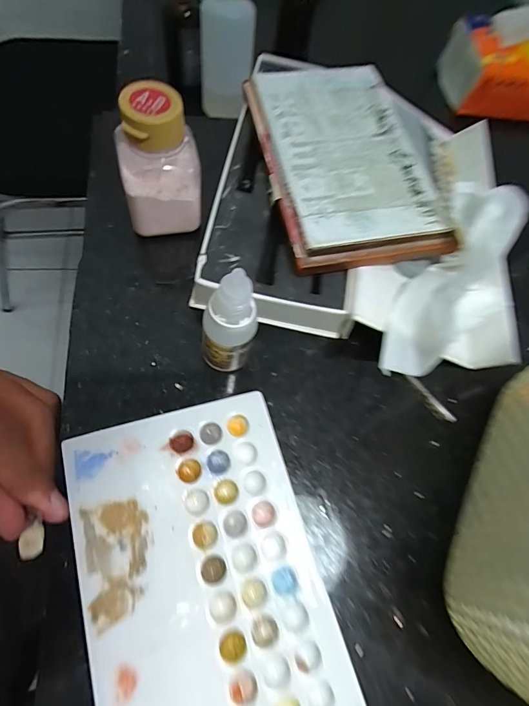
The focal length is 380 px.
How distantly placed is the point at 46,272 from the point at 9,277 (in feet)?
0.315

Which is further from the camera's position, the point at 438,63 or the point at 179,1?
the point at 438,63

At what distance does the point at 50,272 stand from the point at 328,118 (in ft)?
3.588

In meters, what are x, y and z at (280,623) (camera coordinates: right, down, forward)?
(0.006, 0.110, 0.154)

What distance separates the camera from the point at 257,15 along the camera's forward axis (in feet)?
1.066

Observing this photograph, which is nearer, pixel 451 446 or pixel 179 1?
pixel 451 446

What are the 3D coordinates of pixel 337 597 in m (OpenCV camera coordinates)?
(0.033, 0.110, 0.169)

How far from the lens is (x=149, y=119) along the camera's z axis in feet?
0.565

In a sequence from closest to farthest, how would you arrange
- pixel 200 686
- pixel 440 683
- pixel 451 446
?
pixel 200 686
pixel 440 683
pixel 451 446

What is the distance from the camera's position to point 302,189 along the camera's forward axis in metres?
0.212

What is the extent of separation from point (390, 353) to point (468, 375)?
0.067 m

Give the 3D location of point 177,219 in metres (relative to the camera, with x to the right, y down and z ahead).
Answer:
(-0.051, -0.079, 0.223)

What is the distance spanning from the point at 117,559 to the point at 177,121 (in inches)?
7.66

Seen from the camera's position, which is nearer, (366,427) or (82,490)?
(82,490)

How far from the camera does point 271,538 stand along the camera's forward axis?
6.53 inches

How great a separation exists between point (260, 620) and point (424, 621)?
7.8 cm

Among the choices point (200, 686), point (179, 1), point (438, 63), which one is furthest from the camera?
point (438, 63)

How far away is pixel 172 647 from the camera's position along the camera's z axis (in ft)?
0.474

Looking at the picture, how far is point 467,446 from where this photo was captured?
0.203 meters

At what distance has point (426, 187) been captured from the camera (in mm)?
219

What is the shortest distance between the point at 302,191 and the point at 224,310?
9.7cm

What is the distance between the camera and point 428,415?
0.694 ft

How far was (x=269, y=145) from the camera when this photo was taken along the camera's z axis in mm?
231
